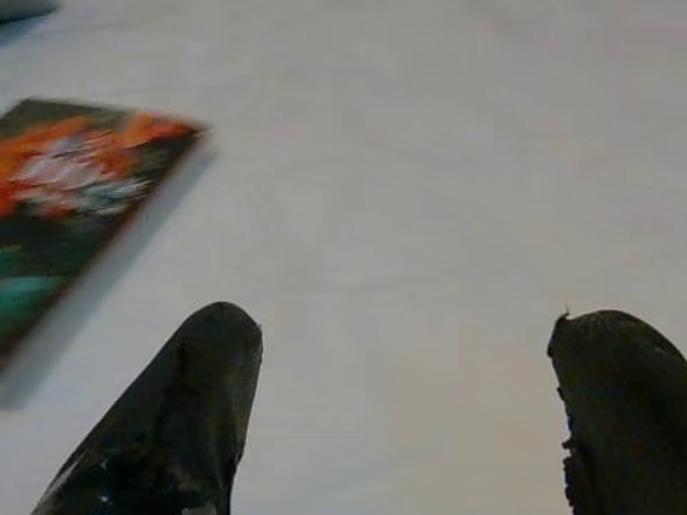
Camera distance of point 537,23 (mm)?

568

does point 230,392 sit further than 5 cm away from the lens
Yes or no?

yes

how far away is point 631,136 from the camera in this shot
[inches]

17.1

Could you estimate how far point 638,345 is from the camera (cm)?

8.0

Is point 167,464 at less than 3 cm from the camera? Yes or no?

no

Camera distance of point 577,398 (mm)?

90

